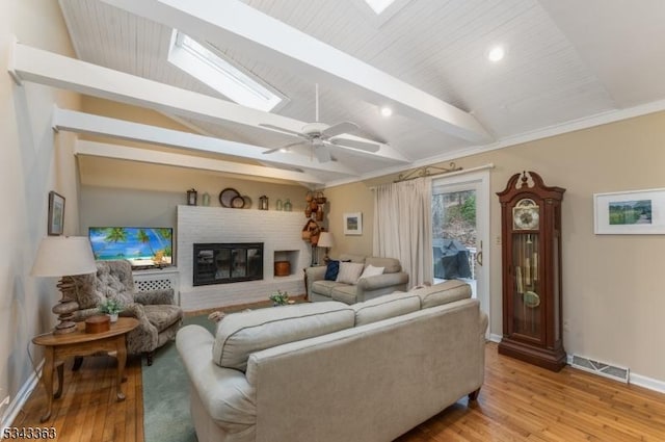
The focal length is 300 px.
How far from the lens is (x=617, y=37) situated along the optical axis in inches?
82.0

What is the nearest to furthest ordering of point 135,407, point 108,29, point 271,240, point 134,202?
point 135,407 → point 108,29 → point 134,202 → point 271,240

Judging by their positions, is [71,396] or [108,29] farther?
[108,29]

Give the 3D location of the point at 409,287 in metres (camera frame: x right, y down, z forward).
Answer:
(1.24, 1.07, 4.73)

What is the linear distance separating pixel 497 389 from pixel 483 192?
2.26m

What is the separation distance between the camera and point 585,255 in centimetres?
295

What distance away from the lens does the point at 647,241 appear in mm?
2594

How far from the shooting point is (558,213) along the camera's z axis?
3068 millimetres

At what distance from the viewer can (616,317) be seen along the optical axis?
9.01ft

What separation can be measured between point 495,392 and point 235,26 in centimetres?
328

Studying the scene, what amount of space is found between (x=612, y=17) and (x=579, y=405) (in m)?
2.79

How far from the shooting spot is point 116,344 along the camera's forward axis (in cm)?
238

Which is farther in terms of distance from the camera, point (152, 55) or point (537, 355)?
point (152, 55)

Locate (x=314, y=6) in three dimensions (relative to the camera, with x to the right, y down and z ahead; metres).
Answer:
(-0.16, -1.88, 2.60)

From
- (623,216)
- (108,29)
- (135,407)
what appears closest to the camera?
(135,407)

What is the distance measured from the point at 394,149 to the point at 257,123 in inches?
87.0

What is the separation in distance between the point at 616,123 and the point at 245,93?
434cm

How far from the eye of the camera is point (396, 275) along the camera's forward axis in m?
4.63

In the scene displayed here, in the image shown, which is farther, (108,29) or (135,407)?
(108,29)

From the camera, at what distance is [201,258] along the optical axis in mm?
5453

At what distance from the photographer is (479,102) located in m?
3.11

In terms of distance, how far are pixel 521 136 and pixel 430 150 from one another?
3.83ft

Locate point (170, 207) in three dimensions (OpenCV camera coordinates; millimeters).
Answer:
(-2990, -250, 5469)
